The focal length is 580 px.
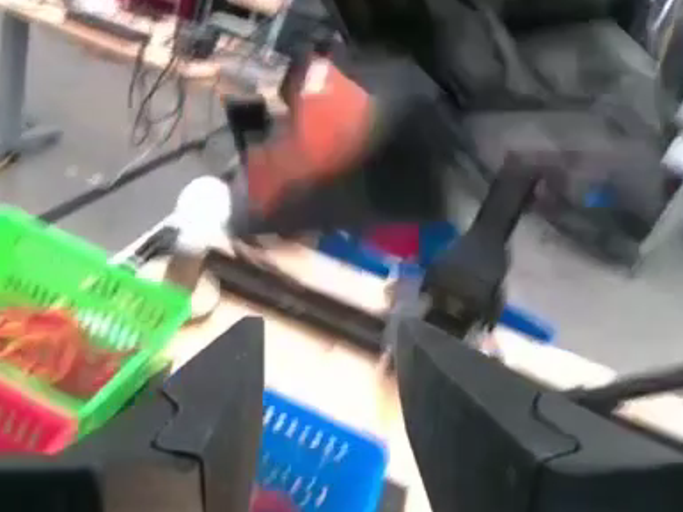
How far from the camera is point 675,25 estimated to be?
13.175 ft

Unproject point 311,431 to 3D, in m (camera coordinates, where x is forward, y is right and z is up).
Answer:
(0.297, -0.016, -0.091)

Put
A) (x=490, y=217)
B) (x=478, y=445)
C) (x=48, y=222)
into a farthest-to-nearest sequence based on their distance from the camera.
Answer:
(x=48, y=222)
(x=490, y=217)
(x=478, y=445)

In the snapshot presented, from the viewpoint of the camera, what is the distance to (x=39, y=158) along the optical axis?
2617 millimetres

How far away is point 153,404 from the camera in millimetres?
69

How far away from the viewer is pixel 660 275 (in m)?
3.972

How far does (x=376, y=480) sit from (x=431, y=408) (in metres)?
0.198

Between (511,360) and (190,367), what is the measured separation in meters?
0.745

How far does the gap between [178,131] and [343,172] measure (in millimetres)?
3331

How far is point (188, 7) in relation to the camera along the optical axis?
14.456ft

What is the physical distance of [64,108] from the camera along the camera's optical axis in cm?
318.5

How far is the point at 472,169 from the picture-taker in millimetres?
204

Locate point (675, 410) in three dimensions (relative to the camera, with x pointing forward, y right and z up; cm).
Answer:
(80.1, 43.4, -20.2)

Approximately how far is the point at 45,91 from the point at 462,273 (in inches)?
134.46

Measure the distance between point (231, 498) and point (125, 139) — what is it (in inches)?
131.65

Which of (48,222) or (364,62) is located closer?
(364,62)

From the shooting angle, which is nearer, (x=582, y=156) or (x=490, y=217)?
(x=582, y=156)

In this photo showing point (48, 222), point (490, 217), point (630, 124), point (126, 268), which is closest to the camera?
point (630, 124)

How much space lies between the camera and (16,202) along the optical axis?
2.253 m

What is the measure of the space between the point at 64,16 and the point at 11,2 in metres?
0.196

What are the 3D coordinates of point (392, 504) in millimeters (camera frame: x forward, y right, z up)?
(336, 29, -143)

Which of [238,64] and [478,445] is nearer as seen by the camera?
[478,445]

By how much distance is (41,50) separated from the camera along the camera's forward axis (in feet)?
11.940
